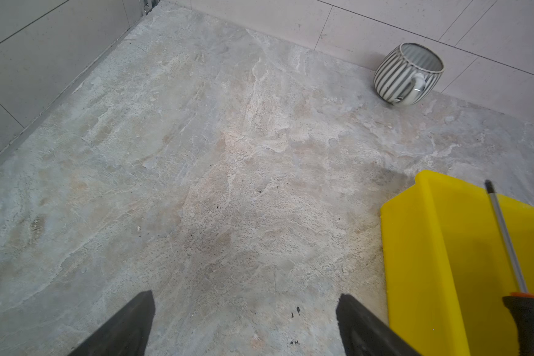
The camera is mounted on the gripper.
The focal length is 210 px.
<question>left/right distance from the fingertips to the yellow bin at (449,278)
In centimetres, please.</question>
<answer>17.5 cm right</answer>
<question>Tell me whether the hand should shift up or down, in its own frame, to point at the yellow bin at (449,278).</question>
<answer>down</answer>
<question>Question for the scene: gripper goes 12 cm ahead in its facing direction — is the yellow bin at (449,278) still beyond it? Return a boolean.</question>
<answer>false</answer>
